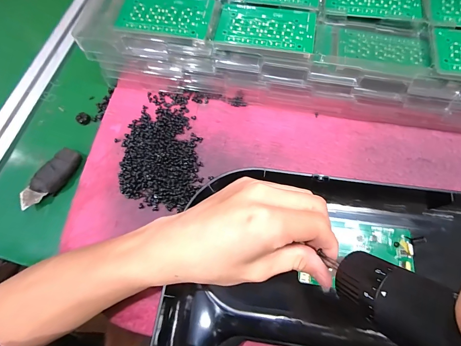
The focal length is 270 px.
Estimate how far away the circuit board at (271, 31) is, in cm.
29.9
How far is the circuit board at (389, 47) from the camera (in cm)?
30.2
